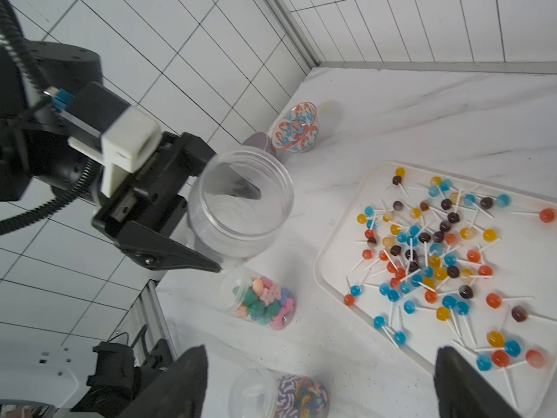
<question>camera to pixel (127, 362) distance pls
(in centimeters) No need to be exact. Reply in plain English.</question>
<answer>Roughly 51cm from the viewpoint.</answer>
<question>What distance is pixel (7, 263) from the camera at (centimeters)? No need to be exact. Reply in plain English.</question>
<answer>67cm from the camera.</answer>
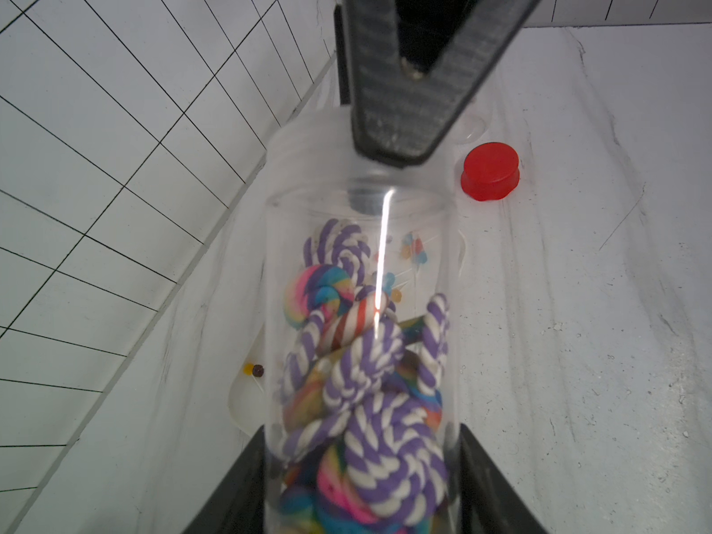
<question>camera to pixel (560, 349) distance pls
(in centimeters) No need to be exact. Reply in plain English.</question>
<answer>Roughly 29cm from the viewpoint.</answer>
<question>What distance is the red cap seen at (490, 171) from the camera at (centimeters)? No need to be exact. Reply in plain English.</question>
<answer>36cm from the camera.</answer>
